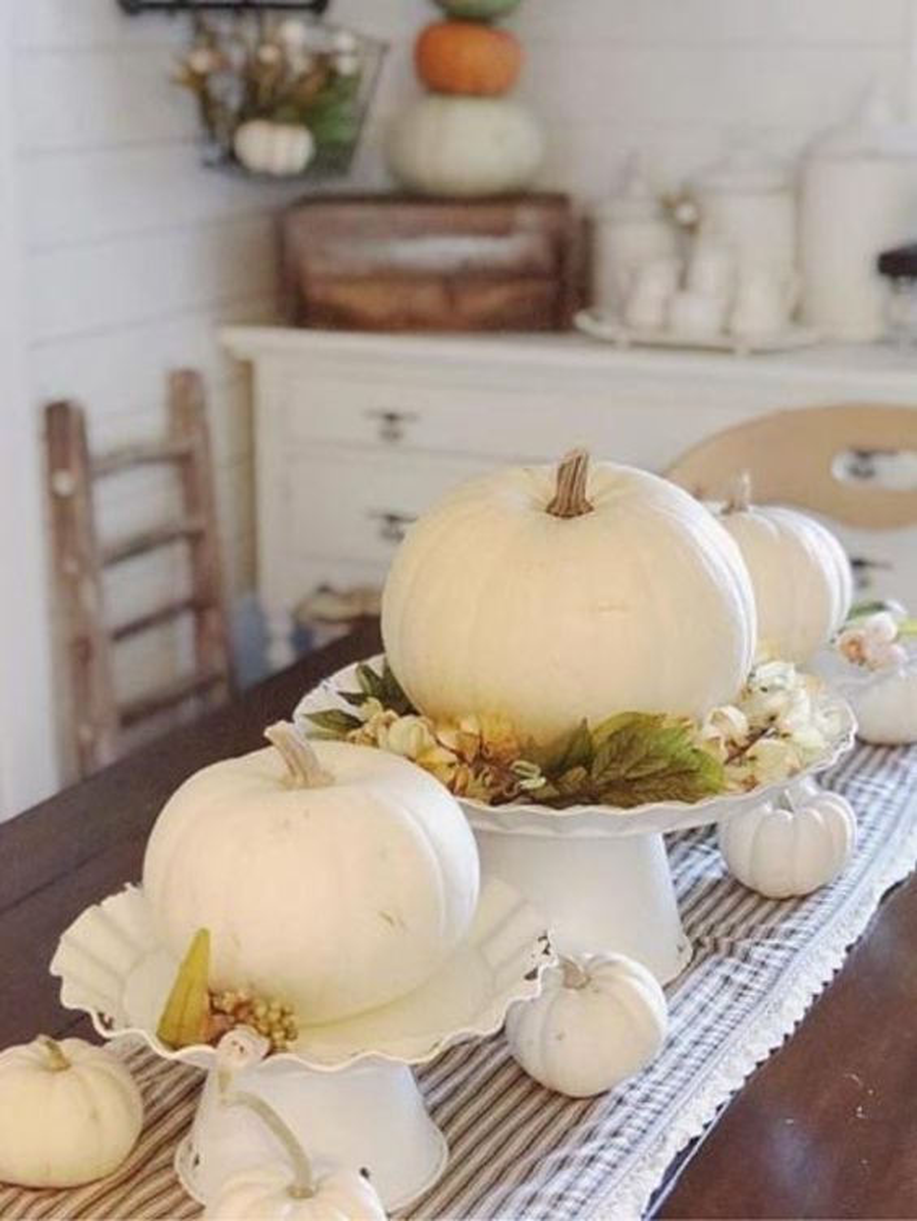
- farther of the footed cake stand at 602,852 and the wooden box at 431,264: The wooden box.
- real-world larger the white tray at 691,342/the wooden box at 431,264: The wooden box.
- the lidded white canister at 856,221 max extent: 0.26 meters.
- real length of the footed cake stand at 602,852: 0.33 meters.
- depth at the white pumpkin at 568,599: 1.88 meters.
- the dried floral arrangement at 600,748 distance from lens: 1.88 meters.
